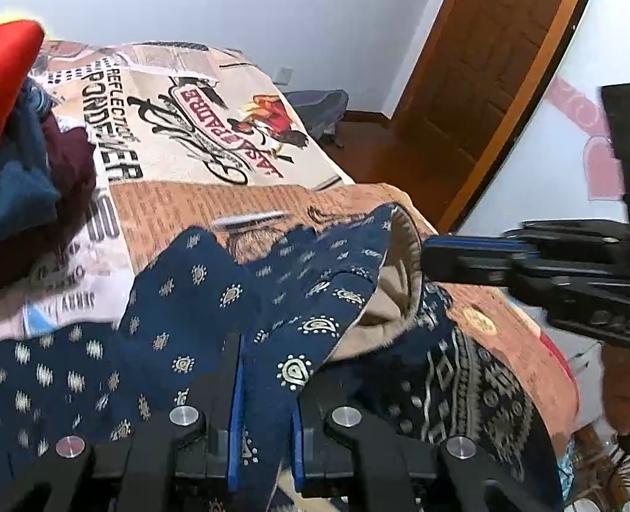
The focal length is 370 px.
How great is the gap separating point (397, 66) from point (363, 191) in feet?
5.885

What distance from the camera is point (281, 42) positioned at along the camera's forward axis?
1458mm

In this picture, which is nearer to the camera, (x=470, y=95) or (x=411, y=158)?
(x=470, y=95)

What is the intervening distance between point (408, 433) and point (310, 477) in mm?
191

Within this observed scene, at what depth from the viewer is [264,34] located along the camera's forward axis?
1.382 m

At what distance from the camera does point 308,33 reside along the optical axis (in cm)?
149.1

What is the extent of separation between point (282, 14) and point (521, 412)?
5.312 feet

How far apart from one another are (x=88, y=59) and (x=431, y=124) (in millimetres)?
1821

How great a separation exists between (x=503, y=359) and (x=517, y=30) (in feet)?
5.802

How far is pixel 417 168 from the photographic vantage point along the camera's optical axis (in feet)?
6.471

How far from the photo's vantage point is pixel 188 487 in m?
0.060

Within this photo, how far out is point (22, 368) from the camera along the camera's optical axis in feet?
0.567

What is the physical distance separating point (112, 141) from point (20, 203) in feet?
0.831

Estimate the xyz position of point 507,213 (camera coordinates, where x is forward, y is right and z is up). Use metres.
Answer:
(1.183, 0.685, 0.143)

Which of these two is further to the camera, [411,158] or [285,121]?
[411,158]

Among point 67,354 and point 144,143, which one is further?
point 144,143

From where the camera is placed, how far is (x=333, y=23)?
1511 millimetres

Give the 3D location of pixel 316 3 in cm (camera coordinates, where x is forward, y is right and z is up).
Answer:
(138.4, 4.1, 111.9)

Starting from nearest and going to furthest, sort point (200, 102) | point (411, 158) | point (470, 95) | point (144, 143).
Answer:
point (144, 143) < point (200, 102) < point (470, 95) < point (411, 158)

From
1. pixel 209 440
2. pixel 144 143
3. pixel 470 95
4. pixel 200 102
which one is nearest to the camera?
pixel 209 440

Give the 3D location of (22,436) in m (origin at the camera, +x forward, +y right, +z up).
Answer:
(0.156, -0.175, -0.115)

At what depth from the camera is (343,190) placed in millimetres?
562

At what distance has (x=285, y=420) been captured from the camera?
8.0 cm
